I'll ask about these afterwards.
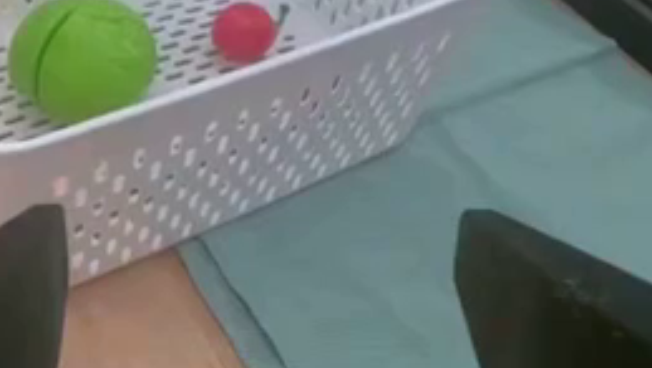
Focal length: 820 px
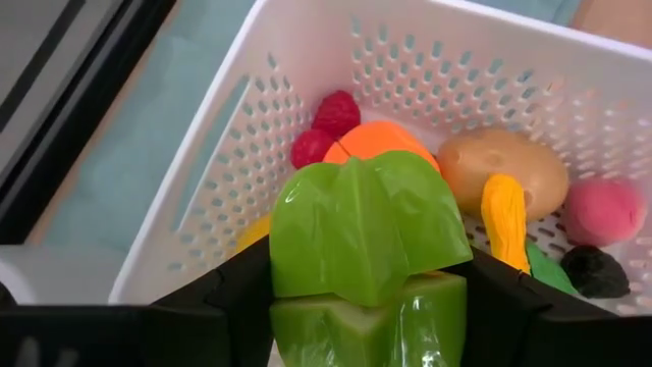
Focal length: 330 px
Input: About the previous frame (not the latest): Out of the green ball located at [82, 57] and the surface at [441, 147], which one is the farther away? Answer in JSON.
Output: {"value": "surface at [441, 147]"}
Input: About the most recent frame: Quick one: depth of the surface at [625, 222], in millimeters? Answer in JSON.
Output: {"value_mm": 142}
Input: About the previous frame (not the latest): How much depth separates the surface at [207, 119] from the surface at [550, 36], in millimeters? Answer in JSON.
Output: {"value_mm": 169}
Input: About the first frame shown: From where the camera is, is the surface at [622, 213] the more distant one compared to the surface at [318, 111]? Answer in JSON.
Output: {"value": true}
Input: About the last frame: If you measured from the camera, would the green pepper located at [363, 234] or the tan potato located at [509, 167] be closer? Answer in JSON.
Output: {"value": "green pepper"}
